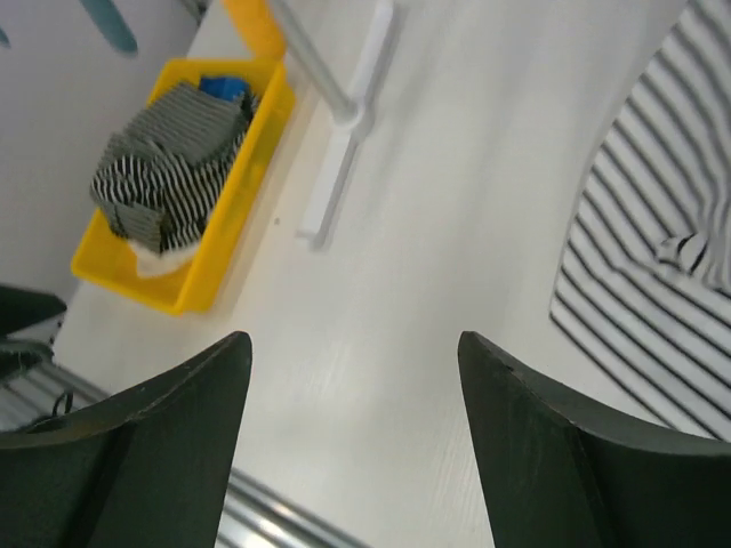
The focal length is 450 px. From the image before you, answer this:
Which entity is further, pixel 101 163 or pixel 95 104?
pixel 95 104

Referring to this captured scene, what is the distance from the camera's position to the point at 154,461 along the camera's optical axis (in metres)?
0.077

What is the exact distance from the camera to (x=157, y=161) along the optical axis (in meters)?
0.618

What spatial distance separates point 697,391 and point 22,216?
90.7 centimetres

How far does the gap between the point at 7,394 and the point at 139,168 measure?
44.9 cm

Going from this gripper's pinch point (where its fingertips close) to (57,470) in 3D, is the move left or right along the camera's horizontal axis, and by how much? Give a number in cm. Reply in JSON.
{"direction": "left", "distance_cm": 3.3}

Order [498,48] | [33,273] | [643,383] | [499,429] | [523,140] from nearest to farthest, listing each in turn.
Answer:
1. [499,429]
2. [643,383]
3. [523,140]
4. [498,48]
5. [33,273]

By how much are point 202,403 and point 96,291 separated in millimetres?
732

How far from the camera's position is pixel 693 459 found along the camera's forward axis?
0.045 metres

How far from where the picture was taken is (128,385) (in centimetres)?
62.9

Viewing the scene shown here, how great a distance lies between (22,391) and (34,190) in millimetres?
323

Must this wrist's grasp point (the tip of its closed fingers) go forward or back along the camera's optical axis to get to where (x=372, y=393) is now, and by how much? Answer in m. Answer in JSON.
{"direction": "forward", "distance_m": 0.336}

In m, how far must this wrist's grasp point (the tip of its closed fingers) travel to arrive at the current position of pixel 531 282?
0.351

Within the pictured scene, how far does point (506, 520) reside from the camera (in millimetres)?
100

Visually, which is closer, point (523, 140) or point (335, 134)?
point (523, 140)

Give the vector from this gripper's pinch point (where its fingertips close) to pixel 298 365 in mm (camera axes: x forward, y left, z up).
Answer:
(382, 75, -84)

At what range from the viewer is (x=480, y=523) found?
0.408 meters

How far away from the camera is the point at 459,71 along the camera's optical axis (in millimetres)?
565

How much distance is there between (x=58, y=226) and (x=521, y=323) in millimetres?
755

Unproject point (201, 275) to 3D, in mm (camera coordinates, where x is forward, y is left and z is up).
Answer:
(572, 210, 3)

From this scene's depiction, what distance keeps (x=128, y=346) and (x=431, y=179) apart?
0.492 metres

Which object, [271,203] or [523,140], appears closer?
[523,140]

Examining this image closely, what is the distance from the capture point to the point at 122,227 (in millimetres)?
596

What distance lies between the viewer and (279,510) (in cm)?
48.7

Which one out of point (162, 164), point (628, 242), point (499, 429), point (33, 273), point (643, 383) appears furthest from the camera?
point (33, 273)

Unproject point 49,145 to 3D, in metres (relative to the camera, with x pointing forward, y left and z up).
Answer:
(0.712, 0.508, 0.213)

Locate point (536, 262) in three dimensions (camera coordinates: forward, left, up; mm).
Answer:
(459, -176, 16)
